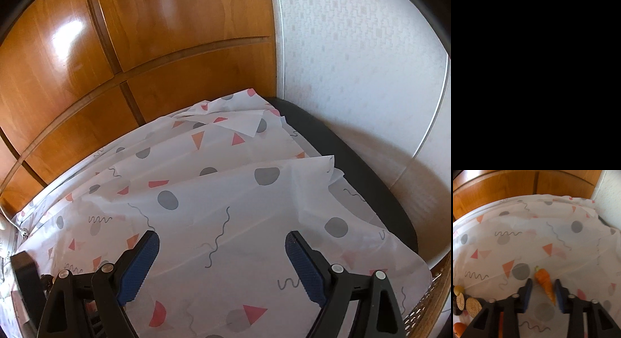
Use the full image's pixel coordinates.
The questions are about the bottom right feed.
Where along the depth axis is the patterned white tablecloth @ (556, 242), counting from the camera? (in m) A rough figure will do. Digits only. 0.17
In three-dimensional space, how far apart are the patterned white tablecloth @ (556, 242) and the small tapered orange carrot @ (544, 281)? (in m) A rough figure will do. Digits only. 0.09
Guess how far the small tapered orange carrot @ (544, 281) is from the lens. (in m) A rough figure will do. Digits only. 0.11
Could you tell me how far apart the point at (562, 306) and the point at (598, 239) really are? (in m) A rough figure will do. Digits only. 0.21
